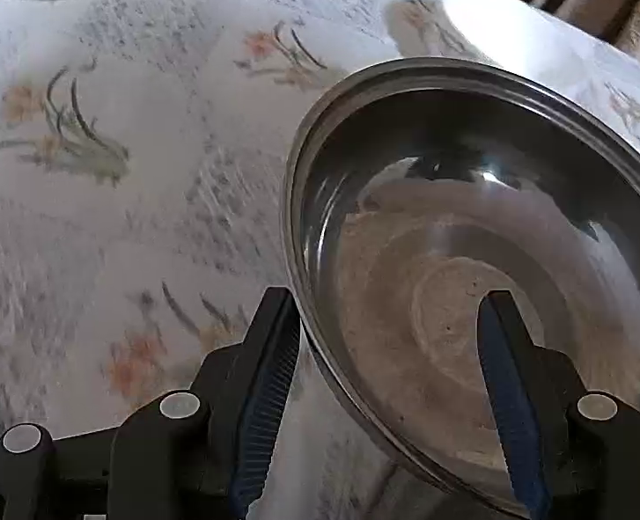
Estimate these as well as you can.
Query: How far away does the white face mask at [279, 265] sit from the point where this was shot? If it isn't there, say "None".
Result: None
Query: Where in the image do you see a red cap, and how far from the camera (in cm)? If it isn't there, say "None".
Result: None
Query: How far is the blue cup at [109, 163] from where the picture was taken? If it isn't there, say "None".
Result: None
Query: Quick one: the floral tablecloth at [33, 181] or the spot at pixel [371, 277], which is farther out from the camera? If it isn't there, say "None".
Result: The floral tablecloth at [33, 181]
